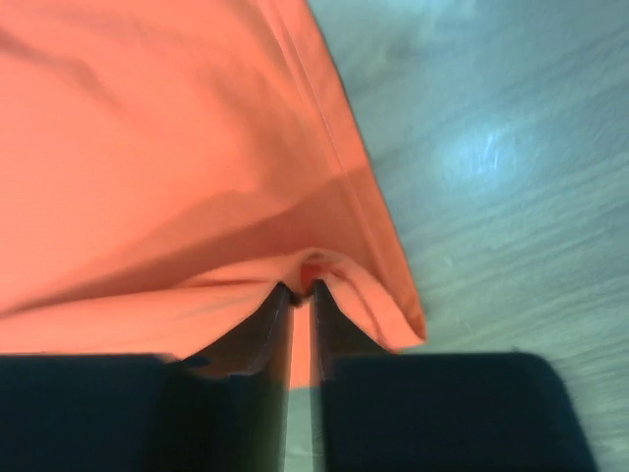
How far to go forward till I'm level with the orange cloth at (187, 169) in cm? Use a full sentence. Counting only the direction the gripper points, the orange cloth at (187, 169) is ahead of the jaw tips by 7.9 centimeters.
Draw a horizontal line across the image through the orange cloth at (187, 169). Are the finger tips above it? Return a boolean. False.
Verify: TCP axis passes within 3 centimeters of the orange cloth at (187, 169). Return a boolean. false
